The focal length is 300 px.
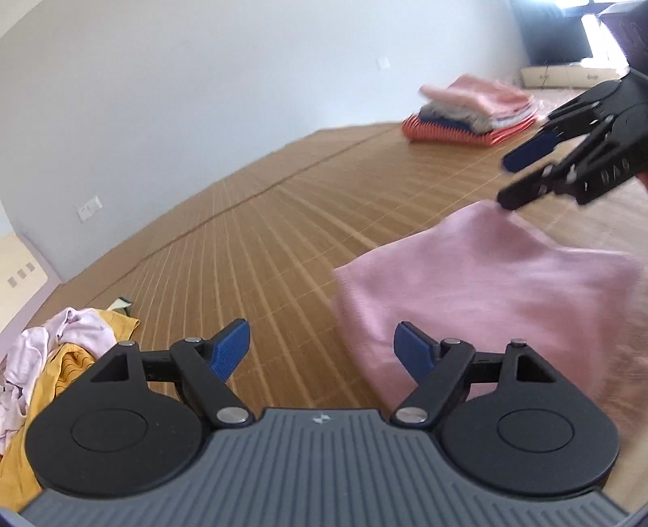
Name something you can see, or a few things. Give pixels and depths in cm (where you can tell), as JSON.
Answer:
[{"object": "folded pink cloth", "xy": [486, 283]}, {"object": "bamboo mat", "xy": [283, 227], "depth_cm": 58.7}]

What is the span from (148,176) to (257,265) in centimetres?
132.9

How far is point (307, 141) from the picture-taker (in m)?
1.552

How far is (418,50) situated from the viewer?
1749mm

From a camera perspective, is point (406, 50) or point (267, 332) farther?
point (406, 50)

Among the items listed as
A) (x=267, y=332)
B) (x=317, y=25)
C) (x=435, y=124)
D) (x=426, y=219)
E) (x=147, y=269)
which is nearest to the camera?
(x=267, y=332)

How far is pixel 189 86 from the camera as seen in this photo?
1.337 m

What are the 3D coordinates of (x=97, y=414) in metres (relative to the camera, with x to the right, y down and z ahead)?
(-0.054, 0.038, 0.050)

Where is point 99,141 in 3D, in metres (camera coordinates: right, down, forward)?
(-1.220, -0.622, 1.226)

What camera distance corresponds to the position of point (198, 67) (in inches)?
51.81

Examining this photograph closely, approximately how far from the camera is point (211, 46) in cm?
129.8

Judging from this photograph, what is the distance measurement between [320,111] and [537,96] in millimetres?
1962

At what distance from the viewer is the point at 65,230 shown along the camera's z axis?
1.278m

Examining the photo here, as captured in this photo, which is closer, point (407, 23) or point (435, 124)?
point (435, 124)

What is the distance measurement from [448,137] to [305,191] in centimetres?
36.4

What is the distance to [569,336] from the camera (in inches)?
6.22

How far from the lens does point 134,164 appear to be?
1358 mm

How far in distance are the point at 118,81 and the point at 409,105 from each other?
6.044ft
